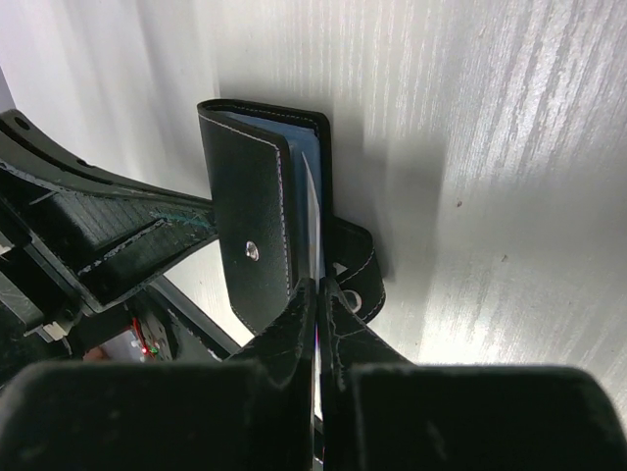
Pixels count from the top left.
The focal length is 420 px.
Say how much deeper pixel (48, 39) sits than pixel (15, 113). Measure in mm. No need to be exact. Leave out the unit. 150
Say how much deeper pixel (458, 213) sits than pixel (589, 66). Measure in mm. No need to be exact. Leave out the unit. 39
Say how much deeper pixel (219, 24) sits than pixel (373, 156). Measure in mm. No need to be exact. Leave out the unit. 35
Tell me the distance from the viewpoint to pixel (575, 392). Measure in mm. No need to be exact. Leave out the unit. 32
